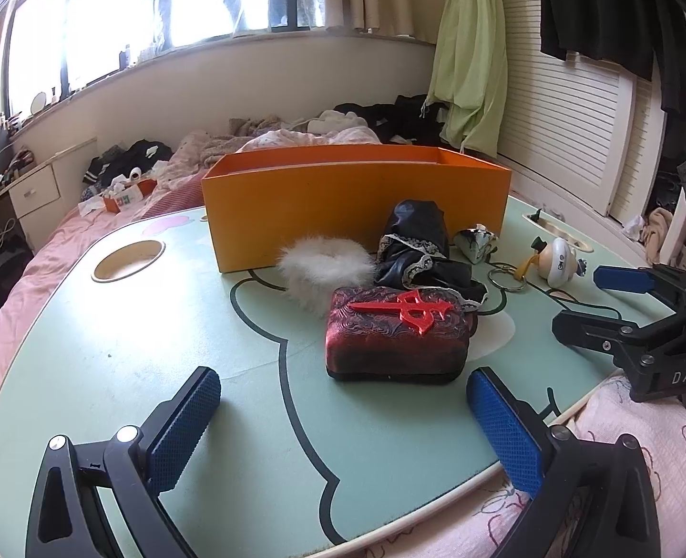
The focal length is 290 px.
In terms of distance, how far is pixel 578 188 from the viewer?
25.06 inches

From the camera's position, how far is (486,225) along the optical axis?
22.9 centimetres

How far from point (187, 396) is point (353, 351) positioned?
0.066m

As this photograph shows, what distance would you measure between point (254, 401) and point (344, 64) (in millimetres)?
1370

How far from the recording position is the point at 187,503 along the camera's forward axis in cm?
7.4

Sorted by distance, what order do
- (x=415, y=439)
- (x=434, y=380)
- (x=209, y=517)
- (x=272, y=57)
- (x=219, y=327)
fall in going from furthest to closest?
1. (x=272, y=57)
2. (x=219, y=327)
3. (x=434, y=380)
4. (x=415, y=439)
5. (x=209, y=517)

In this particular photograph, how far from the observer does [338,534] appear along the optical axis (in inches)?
2.77

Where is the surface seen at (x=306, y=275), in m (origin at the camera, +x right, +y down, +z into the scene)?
(-0.019, -0.002, 0.149)

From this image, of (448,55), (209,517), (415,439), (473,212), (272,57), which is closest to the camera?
(209,517)

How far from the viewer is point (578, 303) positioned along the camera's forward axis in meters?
0.163

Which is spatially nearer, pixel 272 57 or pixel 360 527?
pixel 360 527

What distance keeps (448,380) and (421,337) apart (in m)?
0.033

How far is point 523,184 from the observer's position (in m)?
0.869

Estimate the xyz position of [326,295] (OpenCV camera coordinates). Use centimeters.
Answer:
(-0.8, 0.8, 14.5)

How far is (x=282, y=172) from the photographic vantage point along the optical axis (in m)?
0.168

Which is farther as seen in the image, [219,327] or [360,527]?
[219,327]

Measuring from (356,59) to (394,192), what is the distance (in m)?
1.249

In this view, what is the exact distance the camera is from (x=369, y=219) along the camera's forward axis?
20.1cm

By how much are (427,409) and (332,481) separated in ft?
0.164

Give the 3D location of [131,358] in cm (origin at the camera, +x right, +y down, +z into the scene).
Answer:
(-12.5, 4.5, 13.4)

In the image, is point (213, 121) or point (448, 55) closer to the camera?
point (448, 55)

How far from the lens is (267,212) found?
179mm

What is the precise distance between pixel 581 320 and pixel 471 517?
0.119 meters
